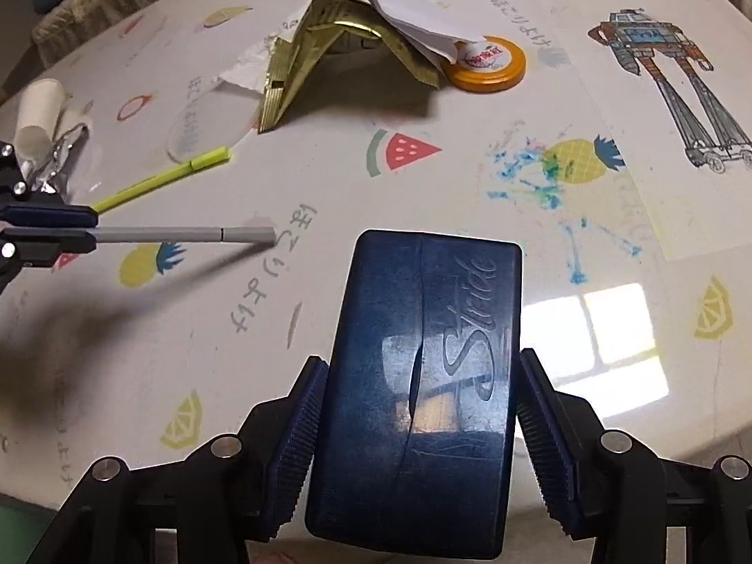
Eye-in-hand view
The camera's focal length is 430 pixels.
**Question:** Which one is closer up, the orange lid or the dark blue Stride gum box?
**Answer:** dark blue Stride gum box

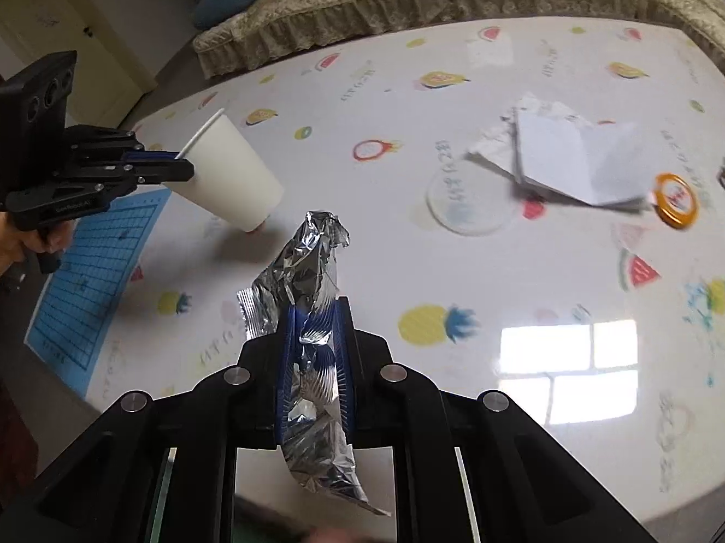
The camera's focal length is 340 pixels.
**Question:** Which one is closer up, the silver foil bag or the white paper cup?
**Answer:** silver foil bag

